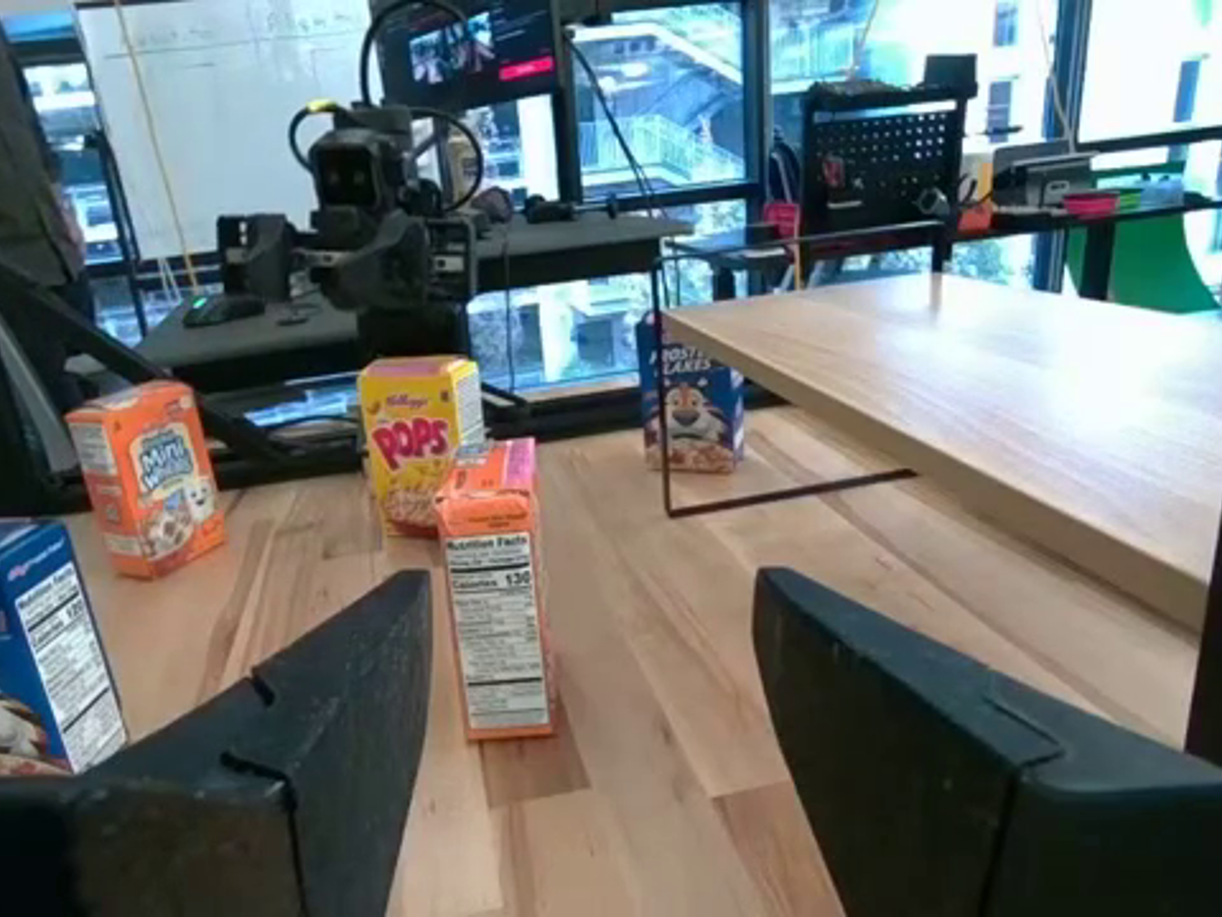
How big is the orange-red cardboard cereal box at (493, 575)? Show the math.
Physical size ~ 13.2 cm
Edges: (482, 447), (507, 736)
Size in the image = sqrt((507 - 482)**2 + (736 - 447)**2) = 290 px
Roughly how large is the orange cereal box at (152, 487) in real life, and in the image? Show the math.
Physical size ~ 12.8 cm
Edges: (125, 392), (175, 565)
Size in the image = sqrt((175 - 125)**2 + (565 - 392)**2) = 180 px
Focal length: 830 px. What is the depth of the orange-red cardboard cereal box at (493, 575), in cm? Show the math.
Distance = focal length * physical size / size in the image = 830 * 13.2 / 290 = 37.8 cm
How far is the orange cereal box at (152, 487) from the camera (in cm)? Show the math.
Distance = focal length * physical size / size in the image = 830 * 12.8 / 180 = 59.0 cm
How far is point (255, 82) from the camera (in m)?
2.317
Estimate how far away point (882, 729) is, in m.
0.074
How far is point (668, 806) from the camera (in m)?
0.331
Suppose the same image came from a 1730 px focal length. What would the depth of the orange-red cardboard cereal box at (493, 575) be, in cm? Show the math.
Distance = focal length * physical size / size in the image = 1730 * 13.2 / 290 = 78.7 cm
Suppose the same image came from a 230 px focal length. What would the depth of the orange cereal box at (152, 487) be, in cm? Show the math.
Distance = focal length * physical size / size in the image = 230 * 12.8 / 180 = 16.4 cm
